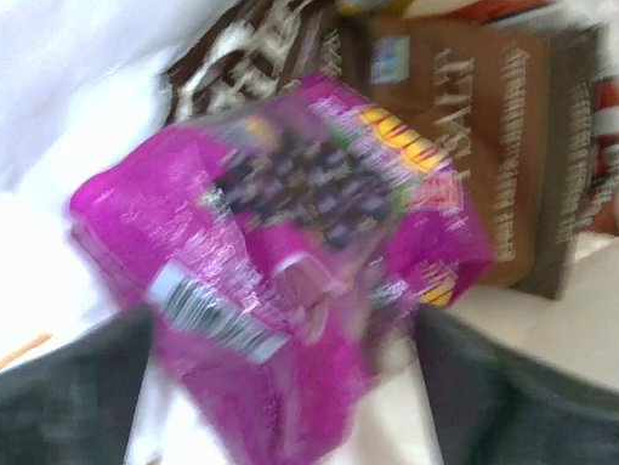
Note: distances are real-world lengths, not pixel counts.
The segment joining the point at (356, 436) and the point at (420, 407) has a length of 5 cm.
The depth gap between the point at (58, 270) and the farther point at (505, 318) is 11 cm.
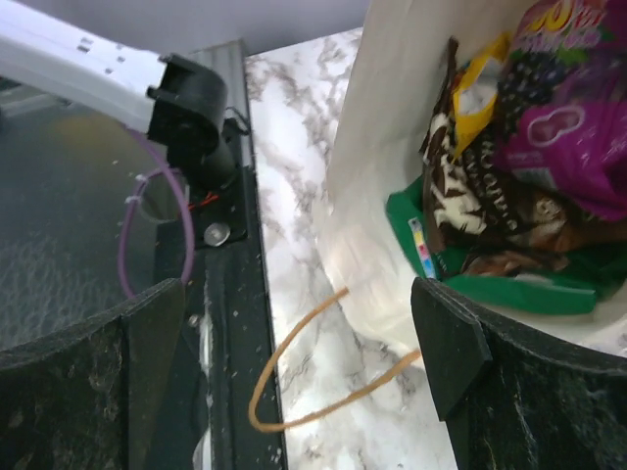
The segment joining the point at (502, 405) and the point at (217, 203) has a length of 42 cm.
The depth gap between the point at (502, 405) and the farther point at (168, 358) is 5 cm.
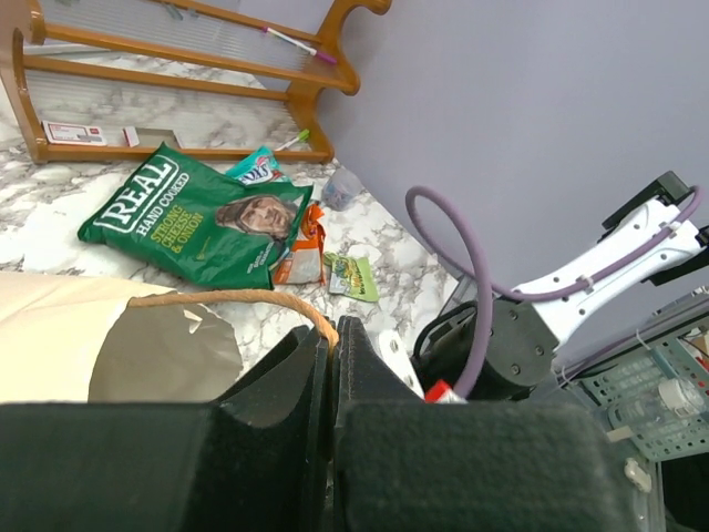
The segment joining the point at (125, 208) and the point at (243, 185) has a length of 16 cm.
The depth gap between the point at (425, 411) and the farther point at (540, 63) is 65 cm.
